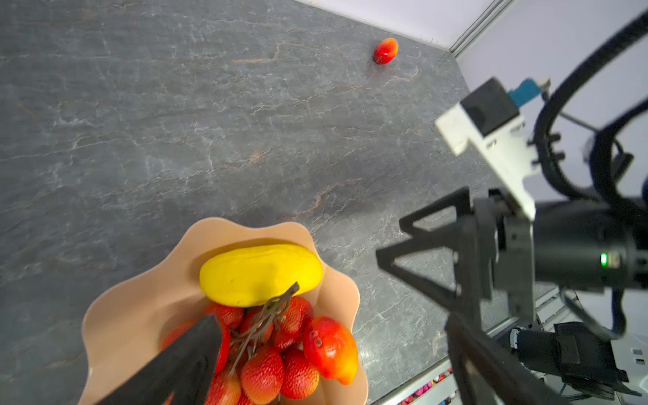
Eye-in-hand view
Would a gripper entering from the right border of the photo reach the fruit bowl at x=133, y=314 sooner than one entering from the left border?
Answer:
no
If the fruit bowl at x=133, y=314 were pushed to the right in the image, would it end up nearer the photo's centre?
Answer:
yes
